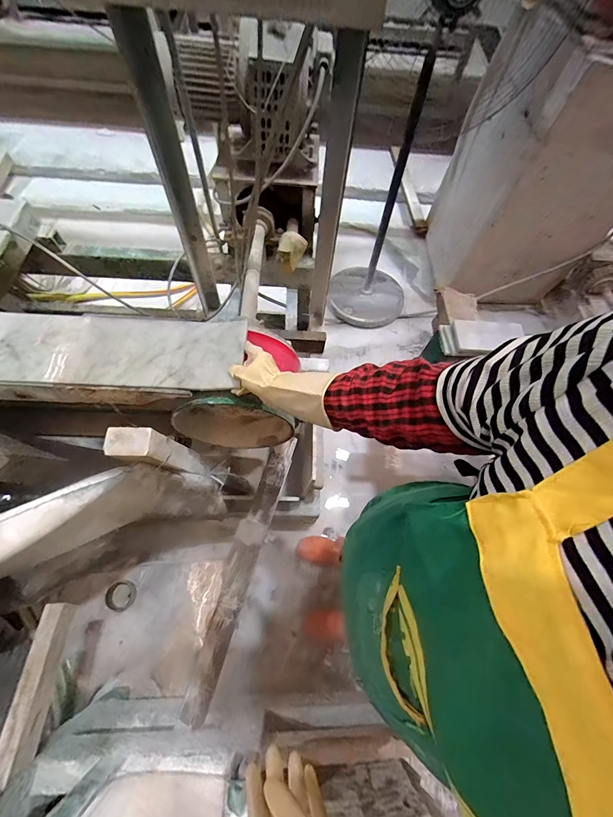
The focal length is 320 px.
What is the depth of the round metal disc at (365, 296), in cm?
166.4
